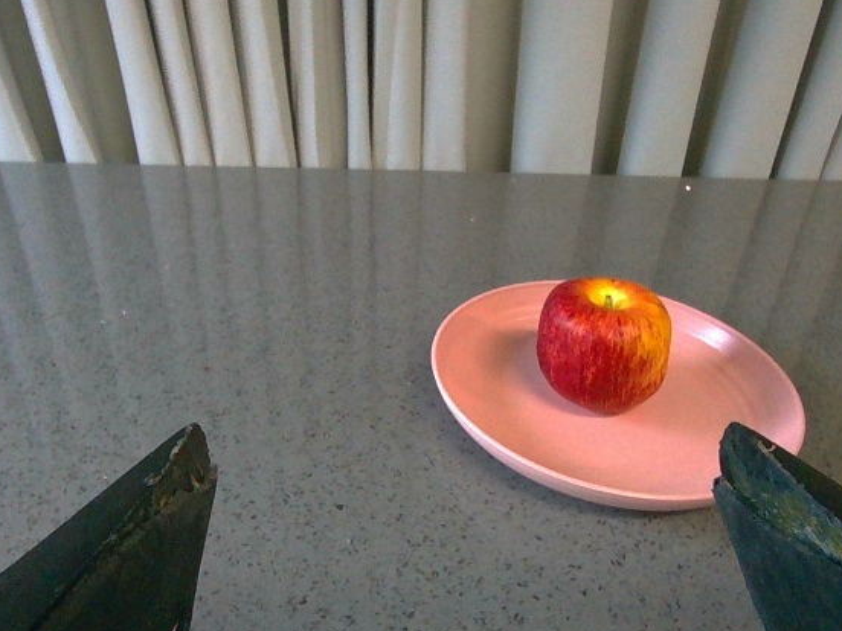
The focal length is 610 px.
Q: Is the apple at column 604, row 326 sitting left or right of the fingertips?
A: Right.
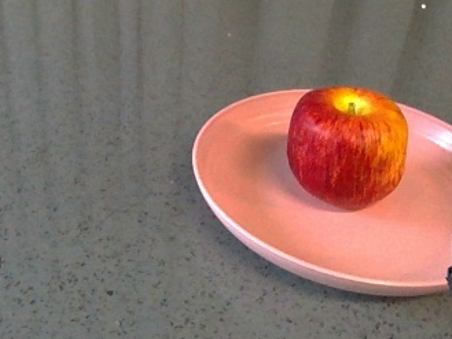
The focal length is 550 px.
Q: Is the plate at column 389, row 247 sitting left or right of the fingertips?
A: Right.
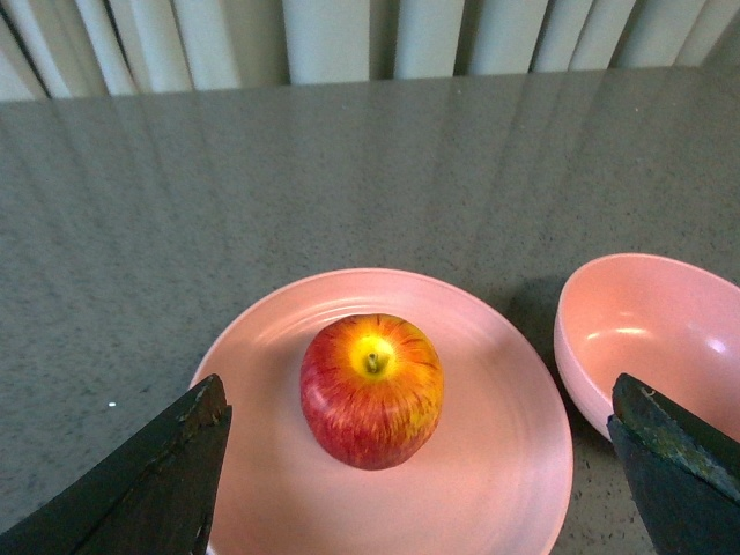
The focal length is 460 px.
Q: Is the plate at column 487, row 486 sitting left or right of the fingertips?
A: Right.
